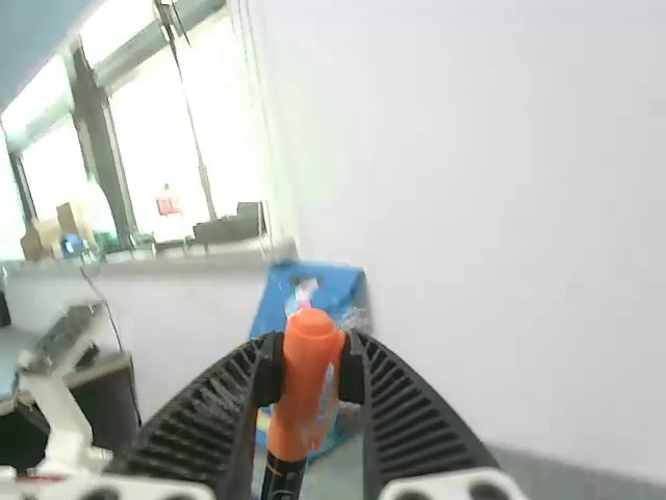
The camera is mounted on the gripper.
(1) Of pixel column 132, row 382 and pixel column 626, row 263, which is a longer way from the camera?
A. pixel column 132, row 382 B. pixel column 626, row 263
Solution: A
(2) Of pixel column 595, row 477 and pixel column 149, row 71, which is a longer way from the camera?
A. pixel column 595, row 477 B. pixel column 149, row 71
Solution: B
(3) Of pixel column 39, row 176 and pixel column 105, row 352, which is a longer way from the camera?
A. pixel column 39, row 176 B. pixel column 105, row 352
Solution: A
(4) Estimate how far from the lens pixel column 182, row 454 is.
A. 0.04 m B. 0.01 m C. 0.08 m D. 0.02 m
Solution: C
(5) Can you measure pixel column 595, row 477 to pixel column 105, row 352?
A. 1.25 m B. 2.49 m C. 1.76 m
Solution: A
(6) Find the real distance, not the image one, between pixel column 132, row 382 and pixel column 182, row 454.
A. 0.66 m B. 1.34 m C. 0.32 m
Solution: B
